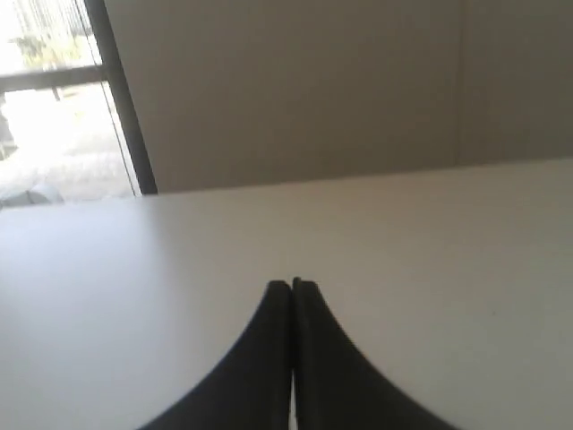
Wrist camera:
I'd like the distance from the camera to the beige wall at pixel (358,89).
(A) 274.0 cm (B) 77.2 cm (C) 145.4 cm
B
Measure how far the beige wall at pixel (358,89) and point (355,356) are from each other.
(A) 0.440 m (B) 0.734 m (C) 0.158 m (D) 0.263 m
B
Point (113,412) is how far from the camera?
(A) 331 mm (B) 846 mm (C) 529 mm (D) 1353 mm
A
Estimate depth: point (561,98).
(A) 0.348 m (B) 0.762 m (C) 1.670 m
B
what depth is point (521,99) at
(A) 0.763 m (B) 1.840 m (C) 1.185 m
A
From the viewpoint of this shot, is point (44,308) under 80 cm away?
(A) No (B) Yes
B
